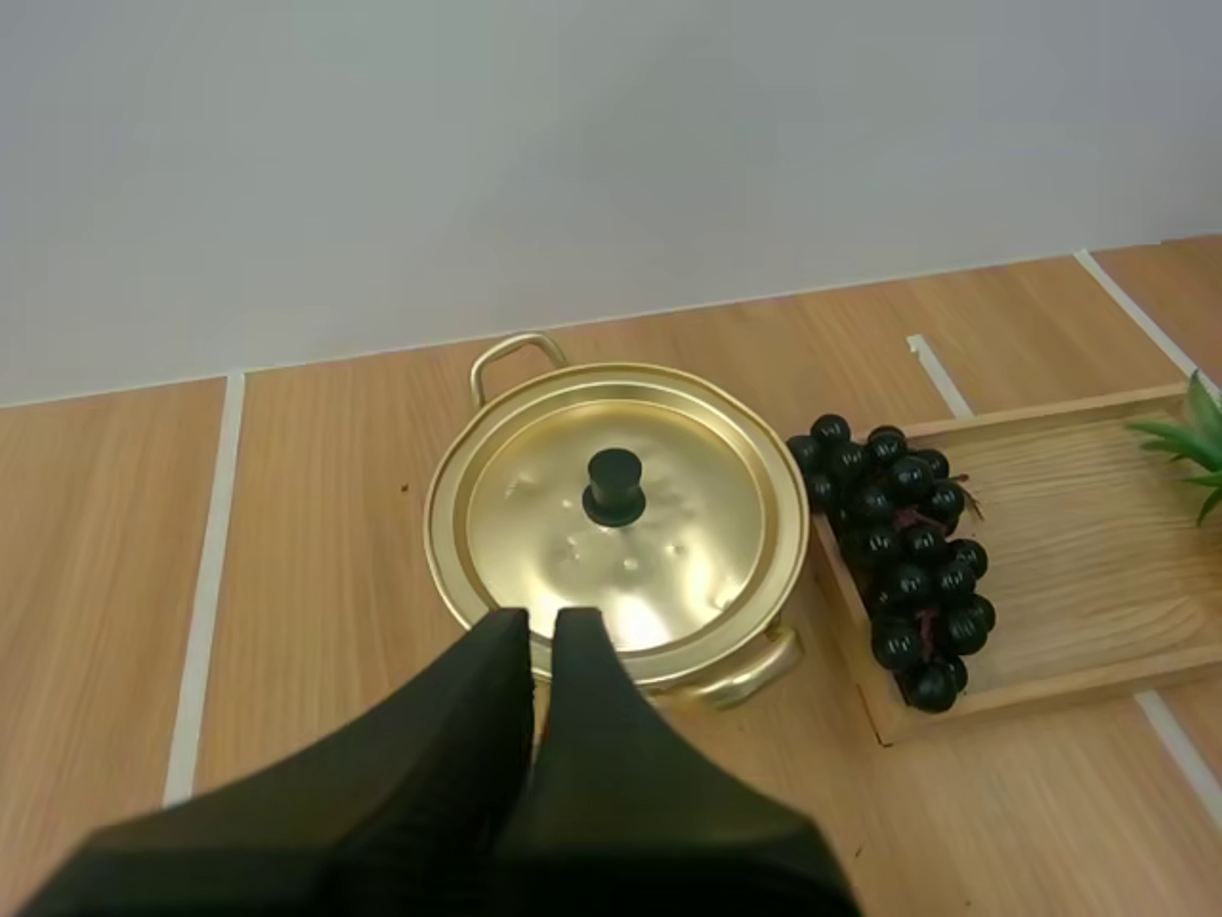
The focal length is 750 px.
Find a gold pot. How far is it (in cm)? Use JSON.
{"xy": [611, 526], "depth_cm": 31.9}
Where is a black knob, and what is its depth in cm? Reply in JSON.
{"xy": [615, 484], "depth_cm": 30.7}
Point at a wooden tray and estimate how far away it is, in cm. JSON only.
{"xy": [1087, 553], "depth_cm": 39.0}
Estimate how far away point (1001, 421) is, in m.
0.43
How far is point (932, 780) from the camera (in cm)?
32.9
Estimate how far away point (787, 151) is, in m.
0.44
